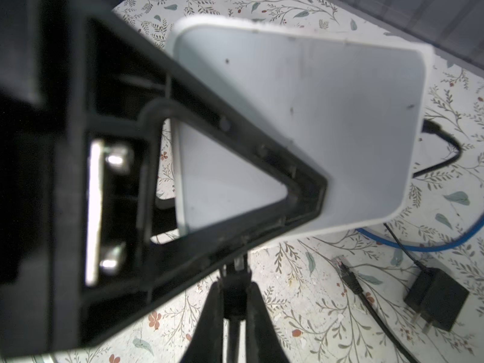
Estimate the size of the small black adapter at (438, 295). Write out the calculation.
Physical size ~ 5.3 cm
Edges: (424, 319), (450, 276)
Size in pixels = sqrt((450 - 424)**2 + (319 - 276)**2) = 50 px
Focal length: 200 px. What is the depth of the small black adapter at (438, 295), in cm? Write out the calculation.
Distance = focal length * physical size / size in pixels = 200 * 5.3 / 50 = 21.2 cm
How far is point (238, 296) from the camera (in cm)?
8.7
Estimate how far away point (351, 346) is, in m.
0.23
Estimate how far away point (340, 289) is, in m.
0.25
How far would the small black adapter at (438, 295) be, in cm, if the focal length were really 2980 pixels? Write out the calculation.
Distance = focal length * physical size / size in pixels = 2980 * 5.3 / 50 = 315.9 cm
